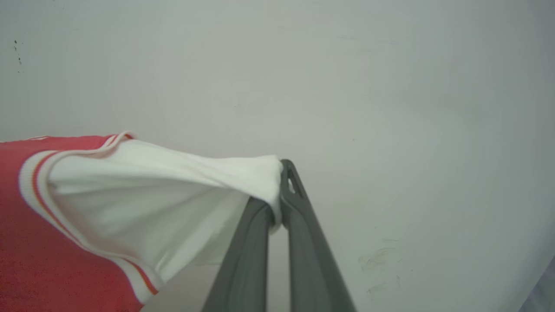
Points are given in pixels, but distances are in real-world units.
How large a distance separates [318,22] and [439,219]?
486mm

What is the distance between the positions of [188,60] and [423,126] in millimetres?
444

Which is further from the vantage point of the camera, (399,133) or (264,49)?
(399,133)

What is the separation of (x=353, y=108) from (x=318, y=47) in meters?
0.127

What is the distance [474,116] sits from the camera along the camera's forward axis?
407 mm

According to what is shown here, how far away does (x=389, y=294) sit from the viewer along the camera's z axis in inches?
20.32

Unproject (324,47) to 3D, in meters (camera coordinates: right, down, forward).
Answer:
(0.084, -0.188, 0.373)

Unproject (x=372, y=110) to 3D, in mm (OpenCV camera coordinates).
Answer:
(181, -81, 399)

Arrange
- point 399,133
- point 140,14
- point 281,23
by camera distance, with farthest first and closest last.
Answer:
point 399,133 → point 281,23 → point 140,14

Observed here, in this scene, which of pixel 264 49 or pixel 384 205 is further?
pixel 384 205

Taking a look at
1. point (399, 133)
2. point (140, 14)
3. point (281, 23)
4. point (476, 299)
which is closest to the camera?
point (140, 14)

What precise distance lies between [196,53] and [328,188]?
0.333 m

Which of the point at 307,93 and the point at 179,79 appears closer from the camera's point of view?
the point at 179,79

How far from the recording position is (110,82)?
1.068 ft

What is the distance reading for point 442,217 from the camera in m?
0.460

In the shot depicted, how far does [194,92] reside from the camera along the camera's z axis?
1.128 ft

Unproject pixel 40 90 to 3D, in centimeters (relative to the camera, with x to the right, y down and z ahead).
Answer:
(-37.5, -10.1, 31.6)

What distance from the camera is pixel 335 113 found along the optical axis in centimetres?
39.7

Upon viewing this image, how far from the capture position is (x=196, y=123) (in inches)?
14.09

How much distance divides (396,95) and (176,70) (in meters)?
0.388

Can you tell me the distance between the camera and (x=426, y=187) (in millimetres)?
441

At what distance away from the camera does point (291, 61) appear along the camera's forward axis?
0.374 m

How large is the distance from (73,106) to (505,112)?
795mm
